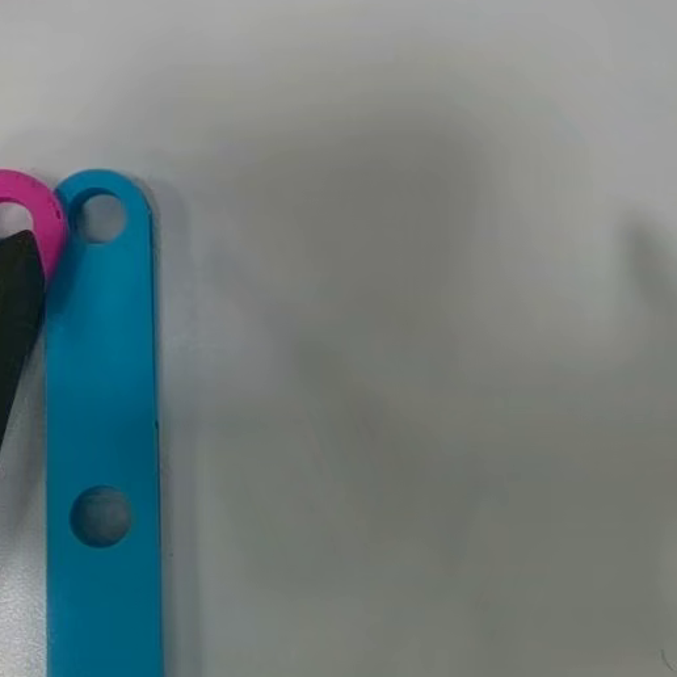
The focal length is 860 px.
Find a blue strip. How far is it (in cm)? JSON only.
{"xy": [97, 336], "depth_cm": 14.6}
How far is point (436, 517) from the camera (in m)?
0.154
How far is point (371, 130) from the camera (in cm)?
16.7
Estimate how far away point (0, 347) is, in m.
0.112
